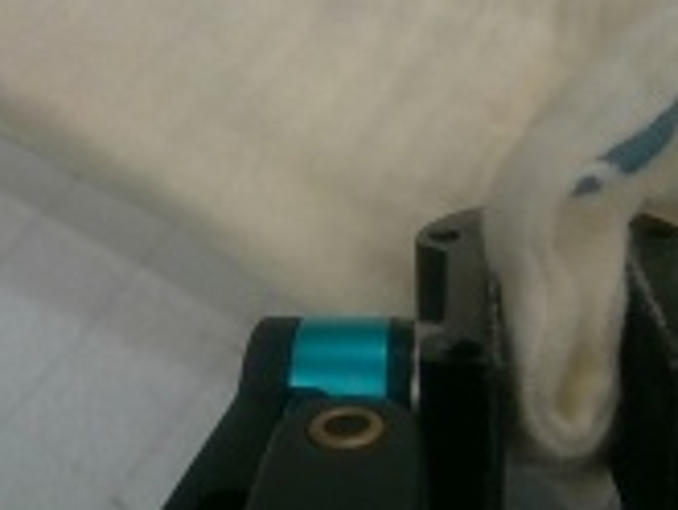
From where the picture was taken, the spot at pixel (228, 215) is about 4.5in away.
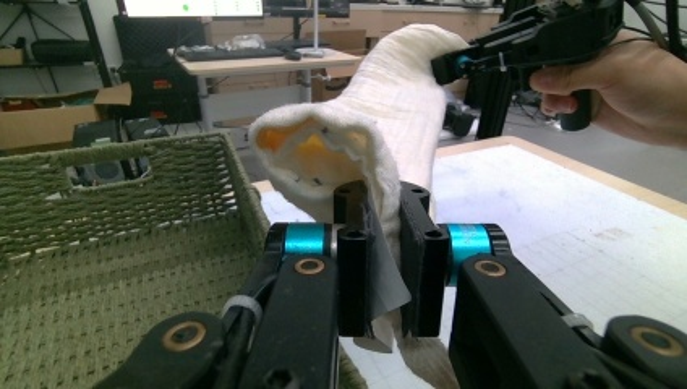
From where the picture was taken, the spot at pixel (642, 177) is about 84.1in away.
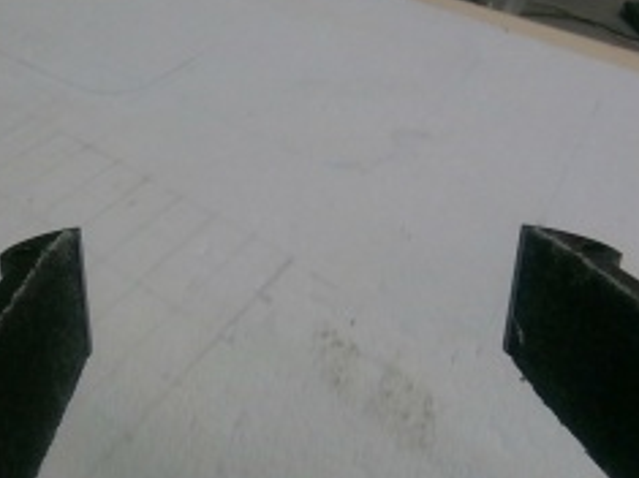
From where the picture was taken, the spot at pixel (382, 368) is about 8.1in away.
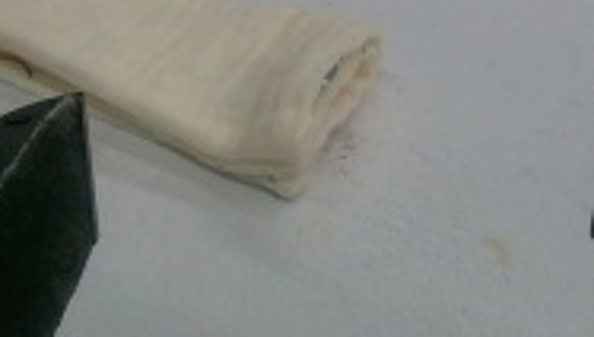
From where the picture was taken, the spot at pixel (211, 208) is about 8.1in away.
